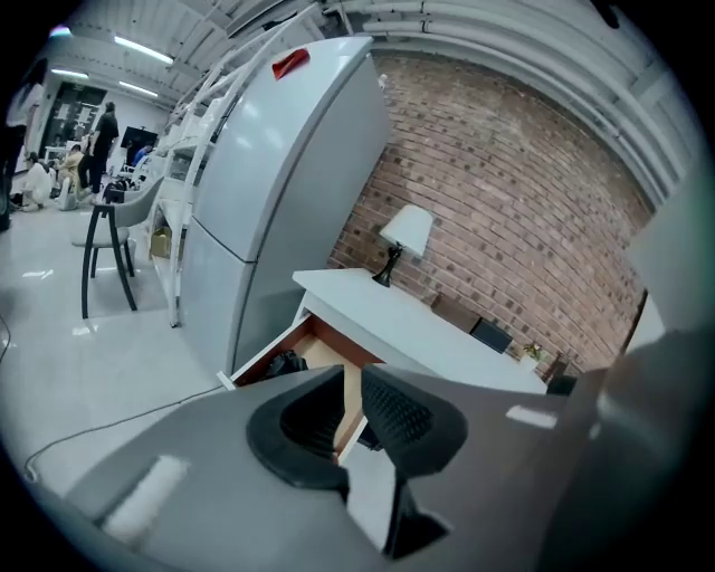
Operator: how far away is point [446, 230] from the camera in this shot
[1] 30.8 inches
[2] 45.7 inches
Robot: 1
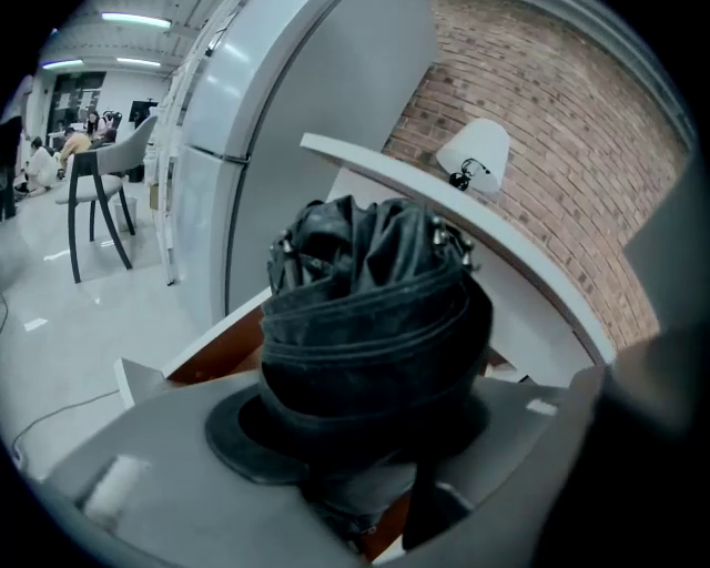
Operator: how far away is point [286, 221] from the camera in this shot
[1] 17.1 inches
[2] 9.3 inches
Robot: 1
